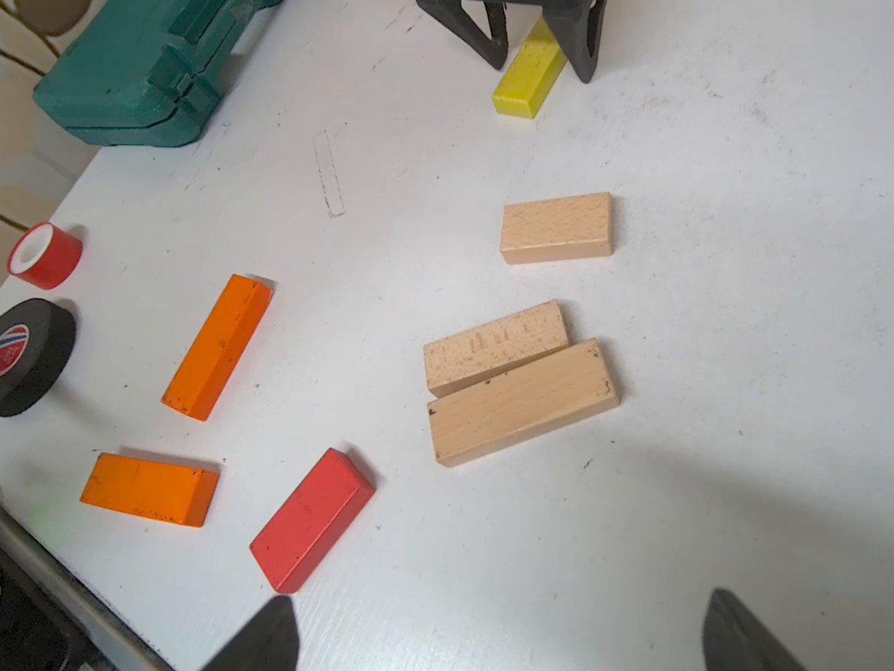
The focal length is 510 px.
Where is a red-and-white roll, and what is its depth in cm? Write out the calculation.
Location: (47, 251)
Endpoints: (30, 282), (59, 229)
Span in the image = sqrt((59 - 30)**2 + (282 - 229)**2) = 60 px
Real span ~ 5.0 cm
Distance = focal length * real span / span in the image = 510 * 5.0 / 60 = 42.5 cm
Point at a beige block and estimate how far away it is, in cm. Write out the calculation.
Location: (548, 229)
Endpoints: (502, 233), (612, 223)
Span in the image = sqrt((612 - 502)**2 + (233 - 223)**2) = 110 px
Real span ~ 6.0 cm
Distance = focal length * real span / span in the image = 510 * 6.0 / 110 = 27.8 cm
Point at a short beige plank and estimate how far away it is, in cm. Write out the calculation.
Location: (553, 392)
Endpoints: (432, 437), (608, 370)
Span in the image = sqrt((608 - 432)**2 + (437 - 370)**2) = 188 px
Real span ~ 8.9 cm
Distance = focal length * real span / span in the image = 510 * 8.9 / 188 = 24.1 cm
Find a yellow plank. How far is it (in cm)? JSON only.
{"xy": [538, 63], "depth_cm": 33.8}
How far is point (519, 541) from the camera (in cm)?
22.9
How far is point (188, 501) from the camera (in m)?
0.287
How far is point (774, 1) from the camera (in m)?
0.310
